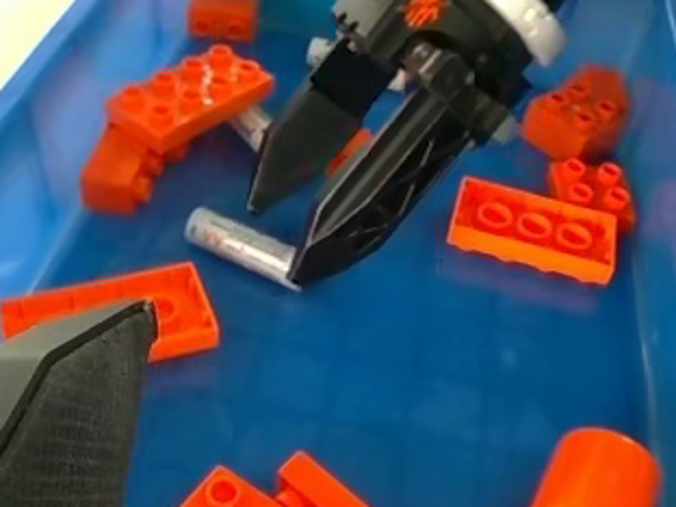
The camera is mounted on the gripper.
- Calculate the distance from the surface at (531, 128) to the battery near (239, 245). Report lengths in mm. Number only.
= 142
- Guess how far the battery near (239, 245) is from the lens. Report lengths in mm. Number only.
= 291
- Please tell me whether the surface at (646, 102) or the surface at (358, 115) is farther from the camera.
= surface at (646, 102)
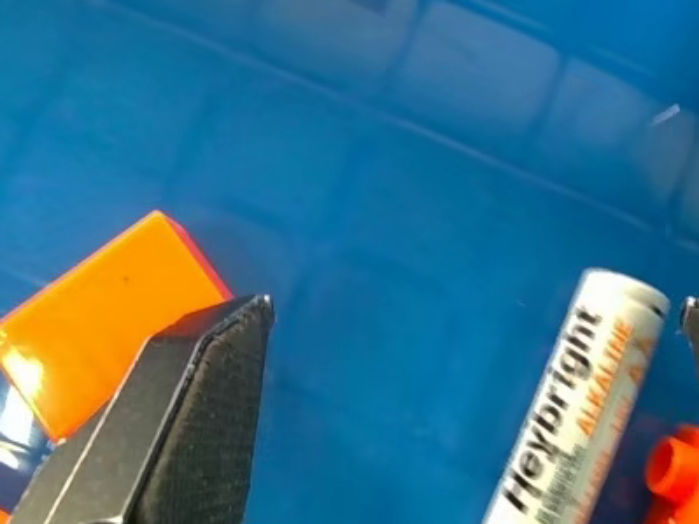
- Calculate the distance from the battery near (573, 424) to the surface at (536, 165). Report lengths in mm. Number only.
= 49
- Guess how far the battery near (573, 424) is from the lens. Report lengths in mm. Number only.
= 115
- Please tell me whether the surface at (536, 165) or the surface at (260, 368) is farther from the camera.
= surface at (536, 165)
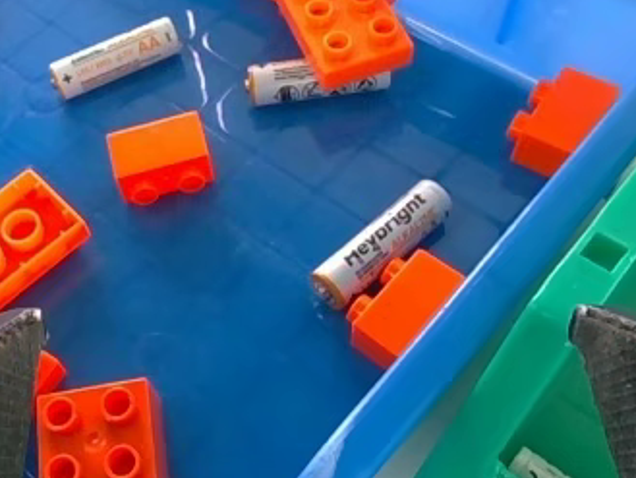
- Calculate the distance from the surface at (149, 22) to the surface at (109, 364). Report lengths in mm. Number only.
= 136
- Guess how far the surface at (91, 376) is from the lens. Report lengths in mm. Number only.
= 206
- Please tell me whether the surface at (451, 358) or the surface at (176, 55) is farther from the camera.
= surface at (176, 55)
